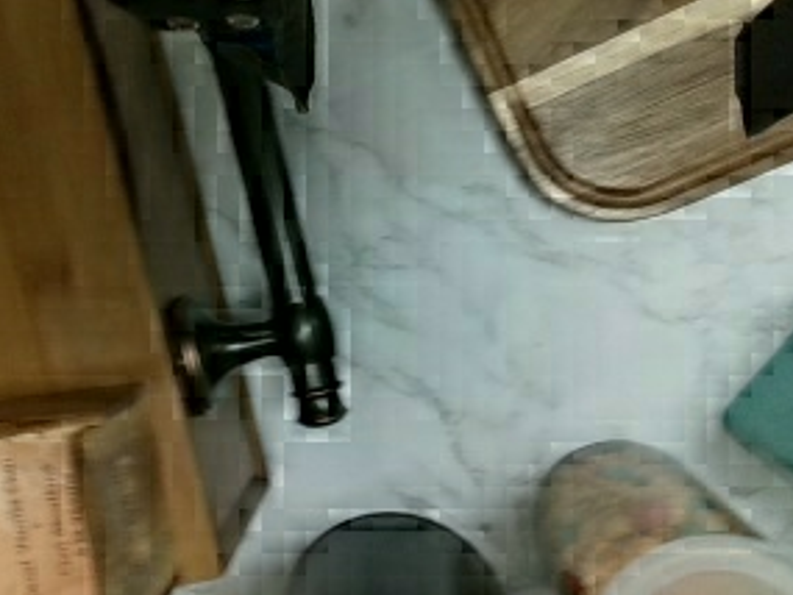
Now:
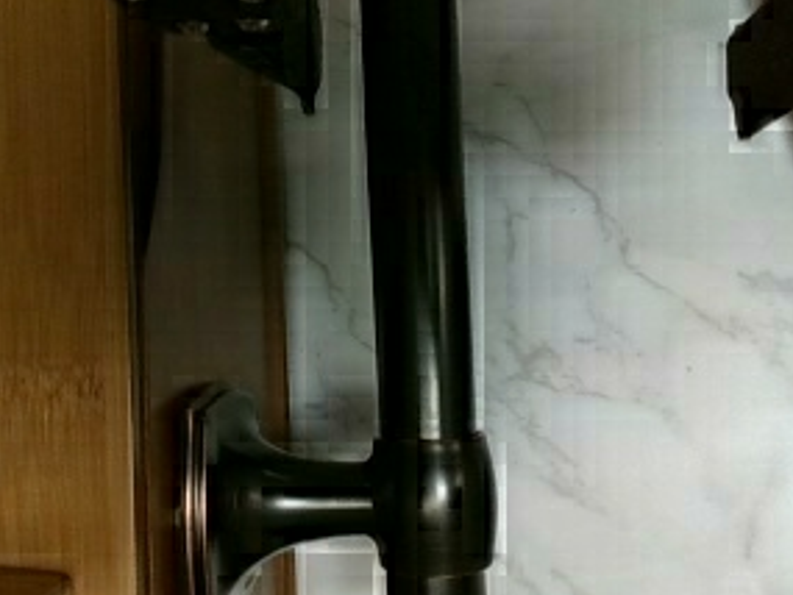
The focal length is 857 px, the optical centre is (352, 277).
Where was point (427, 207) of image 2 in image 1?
[273, 190]
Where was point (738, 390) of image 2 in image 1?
[473, 250]
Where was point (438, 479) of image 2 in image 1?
[302, 321]
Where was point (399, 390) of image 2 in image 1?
[276, 282]
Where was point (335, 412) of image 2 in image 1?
[253, 305]
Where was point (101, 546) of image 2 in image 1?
[153, 368]
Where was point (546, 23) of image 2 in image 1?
[334, 57]
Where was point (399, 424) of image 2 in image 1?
[280, 299]
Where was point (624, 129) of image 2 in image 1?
[388, 113]
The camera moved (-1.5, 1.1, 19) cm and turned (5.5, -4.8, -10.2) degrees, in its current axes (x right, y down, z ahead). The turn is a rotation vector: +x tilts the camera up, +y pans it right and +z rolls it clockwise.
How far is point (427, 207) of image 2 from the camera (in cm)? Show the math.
In image 1: (273, 190)
Lens distortion: small
Without the rotation = (273, 190) rotated by (-5.5, 4.8, 10.2) degrees = (354, 266)
Shift in x = 354 - 427 = -73 px
Pixels from centre = 354 - 352 = 2 px
Depth = (focal length * move right - pixels from centre * move ahead) / shift = (857 * (-1.5) - 2 * 19) / (-73) = (-1285.5 - 38) / (-73) = -1323.5 / (-73) = 18.1 cm
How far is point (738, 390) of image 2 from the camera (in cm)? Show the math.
In image 1: (473, 250)
Lens distortion: small
Without the rotation = (473, 250) rotated by (-5.5, 4.8, 10.2) degrees = (543, 361)
Shift in x = 543 - 738 = -195 px
Pixels from centre = 543 - 352 = 191 px
Depth = (focal length * move right - pixels from centre * move ahead) / shift = (857 * (-1.5) - 191 * 19) / (-195) = (-1285.5 - 3629) / (-195) = -4914.5 / (-195) = 25.2 cm
